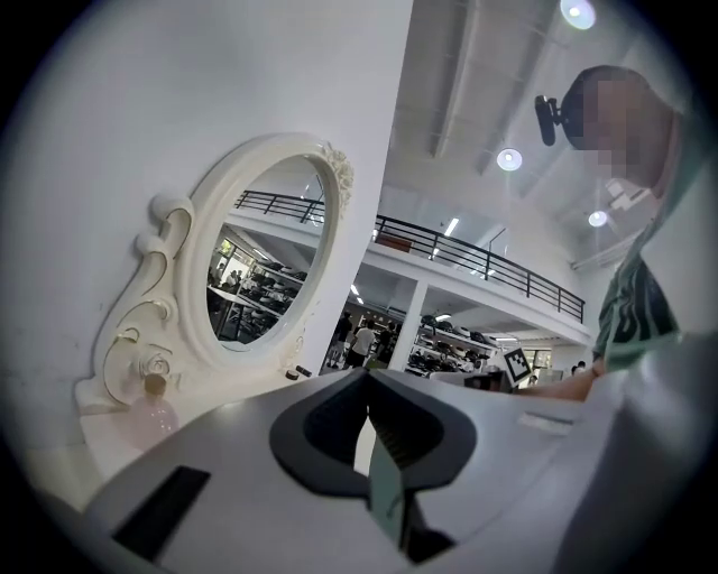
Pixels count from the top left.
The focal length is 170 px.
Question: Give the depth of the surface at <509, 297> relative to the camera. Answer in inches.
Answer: 116.0

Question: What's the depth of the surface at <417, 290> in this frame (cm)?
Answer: 320.7

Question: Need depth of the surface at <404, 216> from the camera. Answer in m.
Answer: 4.975

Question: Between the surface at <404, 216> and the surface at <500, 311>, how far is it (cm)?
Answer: 371.8

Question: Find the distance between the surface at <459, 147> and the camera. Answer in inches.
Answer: 126.1

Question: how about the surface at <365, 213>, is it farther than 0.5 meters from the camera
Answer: Yes.

